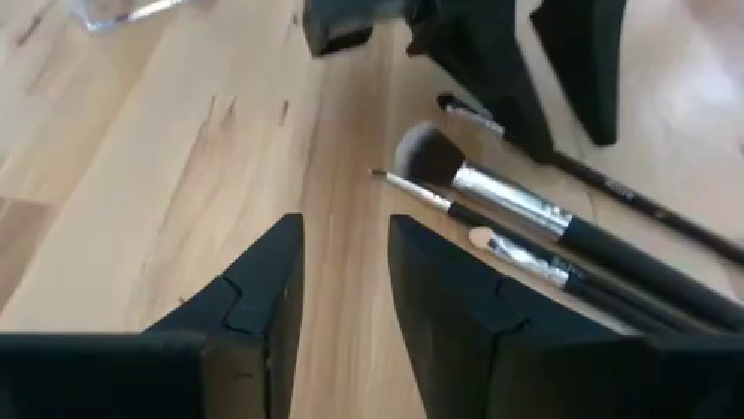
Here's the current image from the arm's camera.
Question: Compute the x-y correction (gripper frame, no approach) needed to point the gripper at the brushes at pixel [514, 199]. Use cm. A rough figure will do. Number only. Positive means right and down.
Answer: 7, 3

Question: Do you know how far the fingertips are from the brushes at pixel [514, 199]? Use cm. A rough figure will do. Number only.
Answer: 11

